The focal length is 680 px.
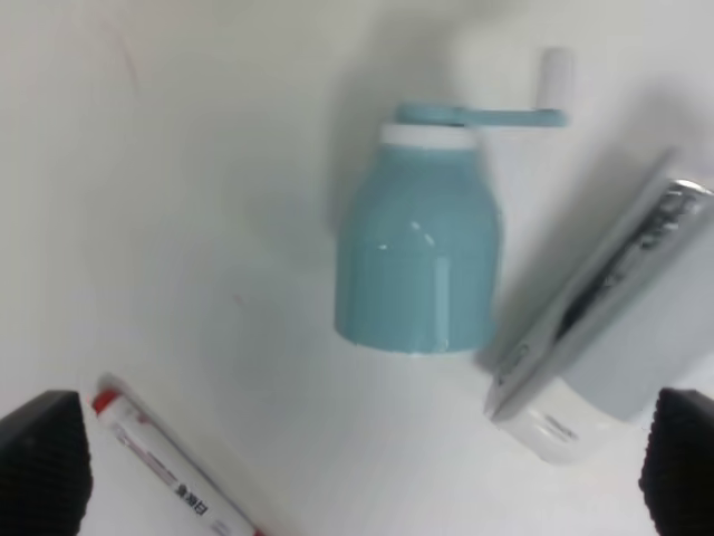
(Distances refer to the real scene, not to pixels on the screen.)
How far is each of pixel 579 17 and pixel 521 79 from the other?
3.2cm

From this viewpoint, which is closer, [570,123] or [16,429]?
[16,429]

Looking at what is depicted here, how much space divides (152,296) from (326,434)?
108 mm

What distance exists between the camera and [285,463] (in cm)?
33.9

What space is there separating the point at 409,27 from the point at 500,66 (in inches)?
1.63

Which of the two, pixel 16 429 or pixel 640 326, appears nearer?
pixel 16 429

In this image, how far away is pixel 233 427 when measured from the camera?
1.110 ft

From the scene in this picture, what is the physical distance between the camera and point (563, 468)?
0.324 m

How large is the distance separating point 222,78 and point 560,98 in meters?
0.146

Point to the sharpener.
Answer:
(418,251)

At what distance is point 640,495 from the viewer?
0.322 meters

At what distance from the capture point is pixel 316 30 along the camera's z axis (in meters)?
0.294

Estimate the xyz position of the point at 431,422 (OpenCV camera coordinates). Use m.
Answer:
(0.034, 0.074, 0.326)

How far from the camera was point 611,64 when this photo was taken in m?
0.278

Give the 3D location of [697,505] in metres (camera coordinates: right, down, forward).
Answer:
(0.053, 0.037, 0.107)

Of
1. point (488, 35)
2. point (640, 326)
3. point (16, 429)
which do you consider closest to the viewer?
point (16, 429)

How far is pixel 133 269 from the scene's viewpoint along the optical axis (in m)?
0.327

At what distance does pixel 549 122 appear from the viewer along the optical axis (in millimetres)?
286
